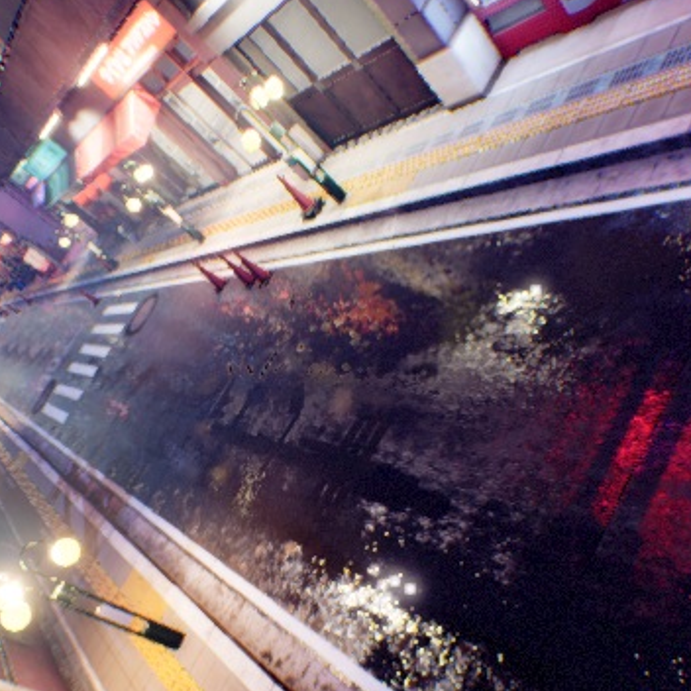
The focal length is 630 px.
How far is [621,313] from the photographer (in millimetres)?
5948

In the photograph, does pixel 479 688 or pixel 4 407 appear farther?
pixel 4 407

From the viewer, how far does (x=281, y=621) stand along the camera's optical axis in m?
6.35

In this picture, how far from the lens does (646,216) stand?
6474 millimetres

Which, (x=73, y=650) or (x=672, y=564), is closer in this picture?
(x=672, y=564)

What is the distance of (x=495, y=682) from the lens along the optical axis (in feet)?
14.8

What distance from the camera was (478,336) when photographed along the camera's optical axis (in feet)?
23.1

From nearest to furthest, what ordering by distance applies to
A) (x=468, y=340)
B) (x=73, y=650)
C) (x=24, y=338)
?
(x=468, y=340)
(x=73, y=650)
(x=24, y=338)

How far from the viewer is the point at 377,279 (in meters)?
9.24

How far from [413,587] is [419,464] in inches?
52.7

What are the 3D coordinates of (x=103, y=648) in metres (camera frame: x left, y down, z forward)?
(3.45, 4.31, 8.03)

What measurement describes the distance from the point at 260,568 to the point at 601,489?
3981mm

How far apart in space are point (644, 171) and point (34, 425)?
18.3 meters

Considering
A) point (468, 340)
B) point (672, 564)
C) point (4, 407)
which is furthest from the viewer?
point (4, 407)

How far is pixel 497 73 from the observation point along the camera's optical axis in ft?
32.0

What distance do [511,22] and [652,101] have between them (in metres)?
2.95

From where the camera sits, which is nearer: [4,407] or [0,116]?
[0,116]

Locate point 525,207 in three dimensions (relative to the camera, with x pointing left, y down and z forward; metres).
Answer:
(-1.99, -1.50, 7.86)

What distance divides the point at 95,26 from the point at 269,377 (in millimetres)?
6541

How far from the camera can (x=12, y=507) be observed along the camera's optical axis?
49.2 feet

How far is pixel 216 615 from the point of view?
23.3 feet

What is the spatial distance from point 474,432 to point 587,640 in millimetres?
2290

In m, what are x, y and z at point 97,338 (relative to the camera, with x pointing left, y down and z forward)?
(7.91, -0.15, 19.31)
